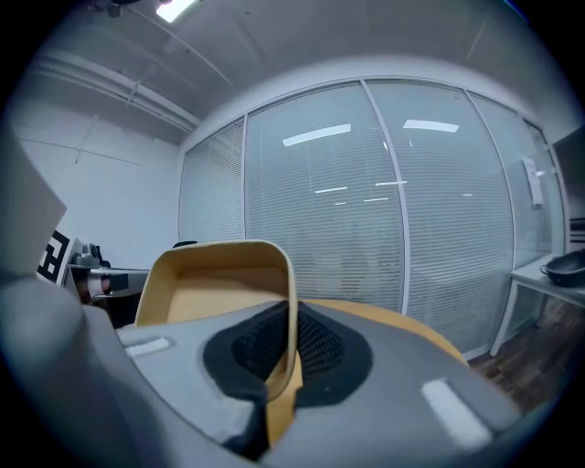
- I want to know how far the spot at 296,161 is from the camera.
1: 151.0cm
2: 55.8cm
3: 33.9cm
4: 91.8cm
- 4
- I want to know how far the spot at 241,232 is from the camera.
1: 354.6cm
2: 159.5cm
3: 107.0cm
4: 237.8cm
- 3
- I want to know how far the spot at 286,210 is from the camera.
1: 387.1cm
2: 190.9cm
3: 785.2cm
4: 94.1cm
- 4
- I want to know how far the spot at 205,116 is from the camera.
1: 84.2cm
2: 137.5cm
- 2
